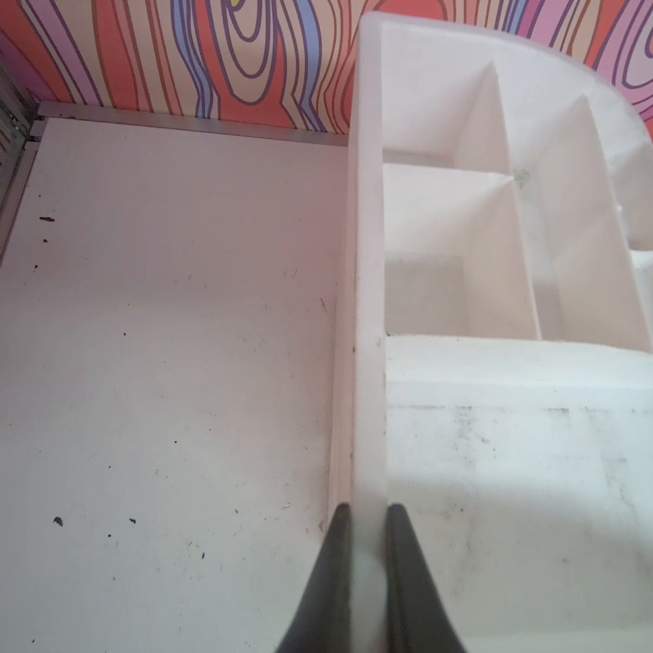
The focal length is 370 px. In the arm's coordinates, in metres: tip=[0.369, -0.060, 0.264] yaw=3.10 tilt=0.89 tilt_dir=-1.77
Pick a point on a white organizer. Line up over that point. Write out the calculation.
White organizer: pixel (537, 411)
Spot straight below the gripper: (367, 527)
Gap right in the image ≈ 0.086 m
Gap up in the image ≈ 0.038 m
Image right, in the arm's axes = (cos(yaw), sin(yaw)) = (cos(3.10), sin(3.10)) = (-0.999, 0.042)
Image up, in the arm's axes = (-sin(yaw), cos(yaw)) = (-0.042, -0.999)
Move = gap right × image right + gap up × image up = 0.086 × (-0.999, 0.042) + 0.038 × (-0.042, -0.999) = (-0.088, -0.034) m
Target = tip + move = (0.369, -0.060) + (-0.088, -0.034) = (0.281, -0.094) m
Distance to move = √((-0.088)² + (-0.034)²) = 0.094 m
Lined up already (within 0.02 m)? 0.094 ≥ 0.02, so no
